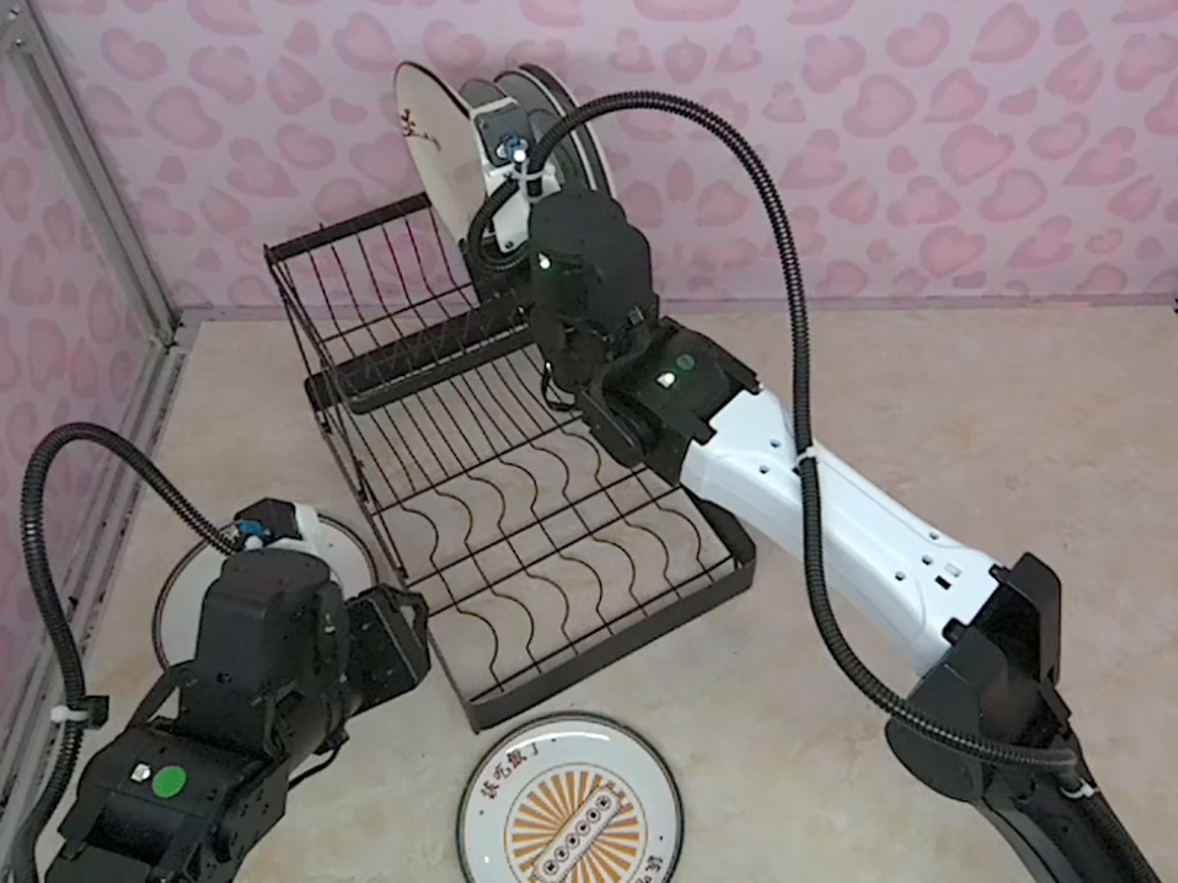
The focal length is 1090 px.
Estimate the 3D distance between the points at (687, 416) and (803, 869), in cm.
43.0
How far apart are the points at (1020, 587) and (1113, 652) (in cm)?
45.9
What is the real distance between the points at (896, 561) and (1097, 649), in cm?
49.2
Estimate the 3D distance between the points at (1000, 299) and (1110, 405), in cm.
18.4
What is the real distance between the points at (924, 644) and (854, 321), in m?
0.701
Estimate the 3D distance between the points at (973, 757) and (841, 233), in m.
0.721
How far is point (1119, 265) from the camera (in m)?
1.234
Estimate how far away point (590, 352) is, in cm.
66.0
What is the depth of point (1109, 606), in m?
0.994
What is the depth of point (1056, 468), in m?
1.102
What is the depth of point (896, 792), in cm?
88.7
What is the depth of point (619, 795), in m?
0.877
